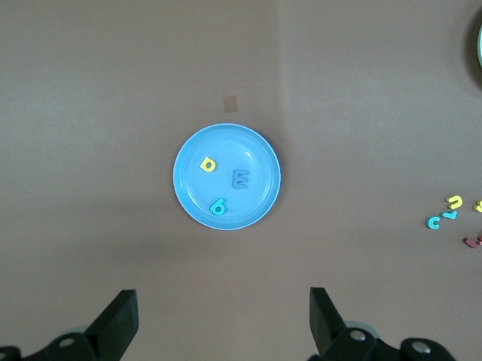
* **the blue plate near <227, 176> camera range:** 556 millimeters.
* **gripper-frame vertical shift to the blue plate near <227, 176>:** Up 42 millimeters.
